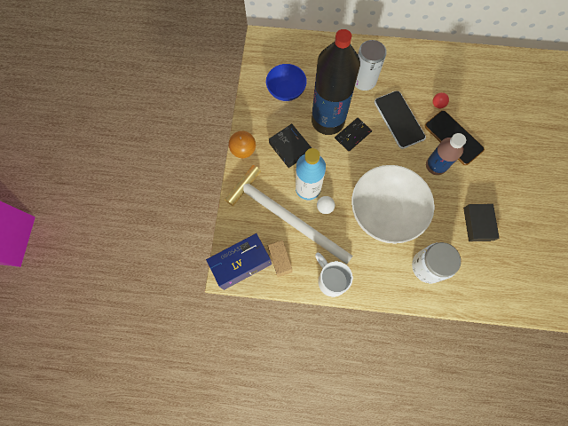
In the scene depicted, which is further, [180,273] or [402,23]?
[180,273]

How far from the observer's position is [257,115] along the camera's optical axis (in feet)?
3.486

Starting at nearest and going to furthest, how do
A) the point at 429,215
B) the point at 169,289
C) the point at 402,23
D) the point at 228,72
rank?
the point at 429,215
the point at 402,23
the point at 169,289
the point at 228,72

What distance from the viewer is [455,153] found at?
2.962 ft

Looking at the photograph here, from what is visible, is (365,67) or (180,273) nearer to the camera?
(365,67)

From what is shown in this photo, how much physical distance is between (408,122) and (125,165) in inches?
58.30

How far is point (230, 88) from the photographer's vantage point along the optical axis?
2.144 metres

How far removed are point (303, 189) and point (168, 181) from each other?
123.7 centimetres

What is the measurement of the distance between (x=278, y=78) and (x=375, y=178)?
0.375m

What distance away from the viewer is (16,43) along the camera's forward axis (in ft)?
7.354

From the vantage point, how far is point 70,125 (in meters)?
2.093

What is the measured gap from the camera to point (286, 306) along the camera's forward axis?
1823mm

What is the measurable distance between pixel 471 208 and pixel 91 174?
1758 millimetres

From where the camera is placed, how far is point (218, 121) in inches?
82.27

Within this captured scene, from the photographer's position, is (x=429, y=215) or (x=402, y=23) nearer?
(x=429, y=215)

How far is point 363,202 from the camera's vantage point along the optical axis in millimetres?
980

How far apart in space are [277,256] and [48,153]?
5.528 ft

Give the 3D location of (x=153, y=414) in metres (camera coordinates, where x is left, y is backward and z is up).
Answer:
(0.548, -1.706, -0.841)

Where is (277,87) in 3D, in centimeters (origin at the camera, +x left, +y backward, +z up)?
(1.8, -108.1, 33.3)

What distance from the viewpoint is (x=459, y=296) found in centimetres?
92.5

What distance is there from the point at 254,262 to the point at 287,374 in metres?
1.043

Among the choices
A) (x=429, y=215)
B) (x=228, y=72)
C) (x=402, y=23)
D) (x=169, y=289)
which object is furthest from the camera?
(x=228, y=72)

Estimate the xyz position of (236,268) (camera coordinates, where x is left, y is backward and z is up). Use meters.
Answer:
(0.102, -0.879, -0.120)
